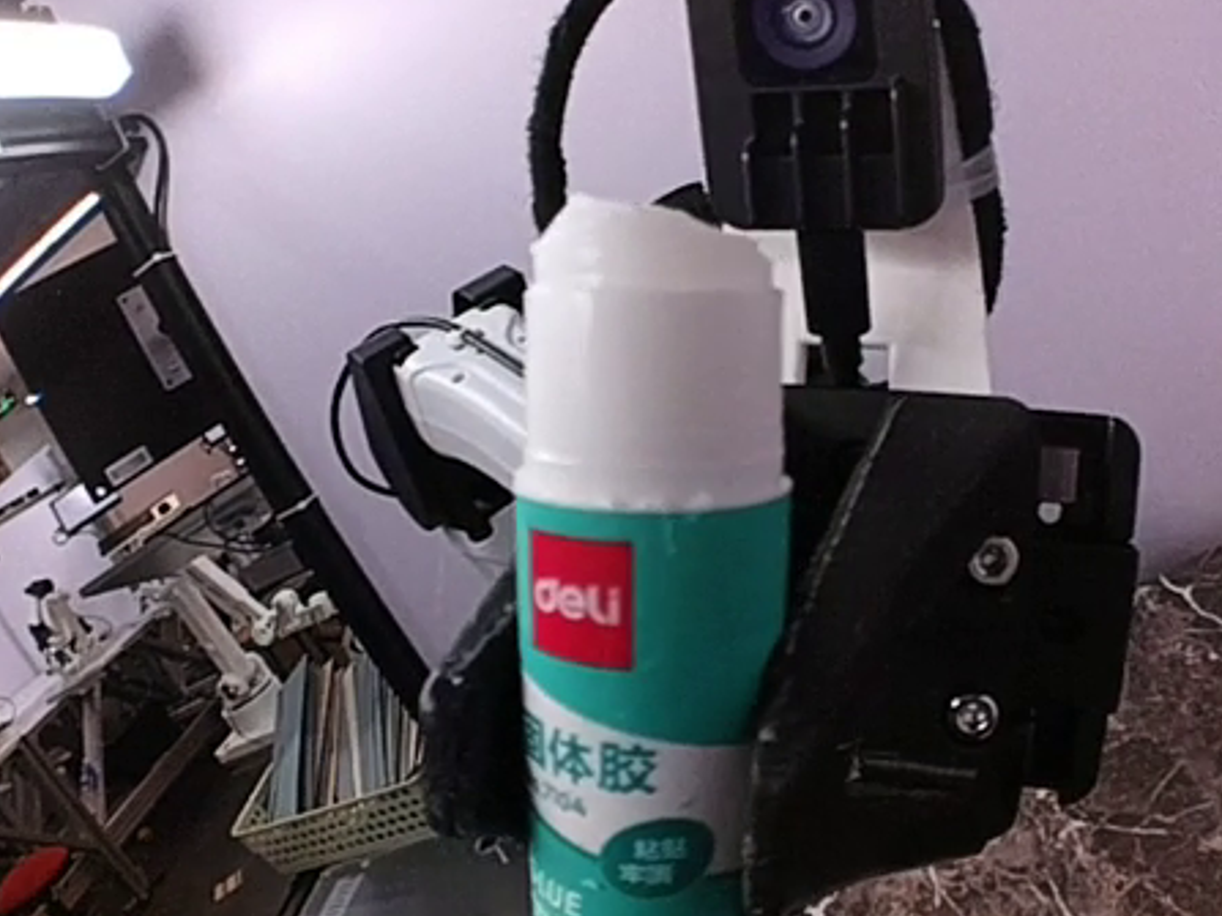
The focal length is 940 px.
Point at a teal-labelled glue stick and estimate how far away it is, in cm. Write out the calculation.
Location: (654, 512)
Endpoints: (527, 671), (765, 663)
Size in the image = √((765 − 527)² + (671 − 663)²) = 238 px
Real size ≈ 1.9 cm
Distance = focal length × real size ÷ size in the image = 940 × 1.9 ÷ 238 = 7.5 cm
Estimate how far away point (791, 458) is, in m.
0.136
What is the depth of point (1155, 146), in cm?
63.1
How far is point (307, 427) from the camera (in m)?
0.782
